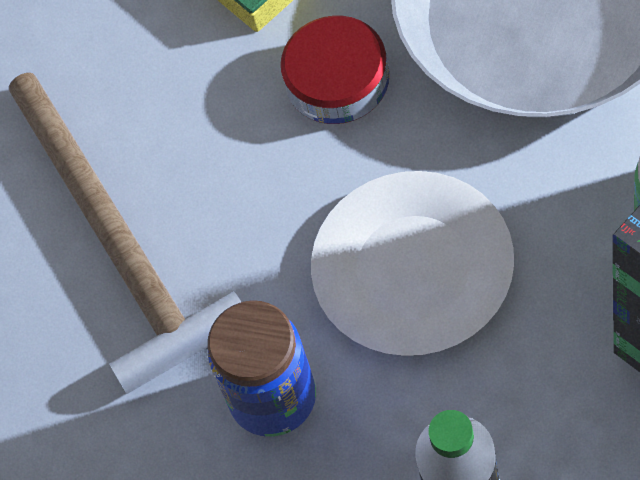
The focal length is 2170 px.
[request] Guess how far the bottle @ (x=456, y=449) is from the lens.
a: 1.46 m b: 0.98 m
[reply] a
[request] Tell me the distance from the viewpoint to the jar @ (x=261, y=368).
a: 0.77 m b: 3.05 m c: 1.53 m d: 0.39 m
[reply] c
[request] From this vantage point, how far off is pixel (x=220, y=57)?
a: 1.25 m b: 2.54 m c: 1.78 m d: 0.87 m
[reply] c
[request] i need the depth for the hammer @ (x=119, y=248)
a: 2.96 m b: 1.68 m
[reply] b
